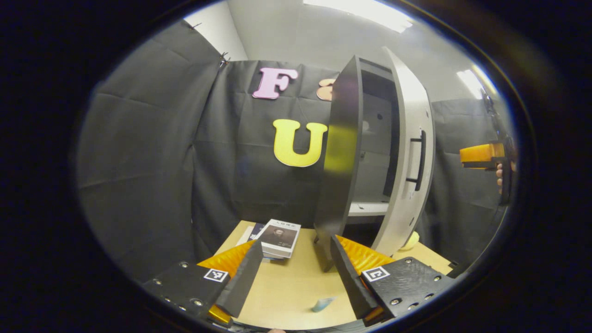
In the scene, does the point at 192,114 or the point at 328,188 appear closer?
the point at 328,188

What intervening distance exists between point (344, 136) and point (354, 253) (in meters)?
0.49

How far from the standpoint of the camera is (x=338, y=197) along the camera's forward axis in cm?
50.7

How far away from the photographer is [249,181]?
0.91 metres

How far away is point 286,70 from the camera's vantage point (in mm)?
949

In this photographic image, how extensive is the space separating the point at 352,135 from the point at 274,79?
0.89m

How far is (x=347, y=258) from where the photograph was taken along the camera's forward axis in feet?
0.31

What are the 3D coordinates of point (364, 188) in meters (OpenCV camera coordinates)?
(0.402, 0.130, 0.771)

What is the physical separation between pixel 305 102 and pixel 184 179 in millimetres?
1036

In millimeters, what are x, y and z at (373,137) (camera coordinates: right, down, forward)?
(467, -207, 757)

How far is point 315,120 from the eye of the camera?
0.97m

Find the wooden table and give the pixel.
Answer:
(286, 286)

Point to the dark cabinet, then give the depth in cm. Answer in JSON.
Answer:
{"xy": [340, 148], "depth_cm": 56.0}

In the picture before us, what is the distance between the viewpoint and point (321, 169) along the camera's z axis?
942mm

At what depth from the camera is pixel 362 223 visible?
746 millimetres

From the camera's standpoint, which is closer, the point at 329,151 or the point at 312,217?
the point at 329,151

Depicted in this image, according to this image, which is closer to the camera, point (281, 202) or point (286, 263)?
point (286, 263)

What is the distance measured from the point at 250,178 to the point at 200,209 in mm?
458

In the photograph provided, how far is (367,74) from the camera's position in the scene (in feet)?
1.48

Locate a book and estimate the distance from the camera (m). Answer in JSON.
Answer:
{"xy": [280, 235], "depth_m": 0.608}
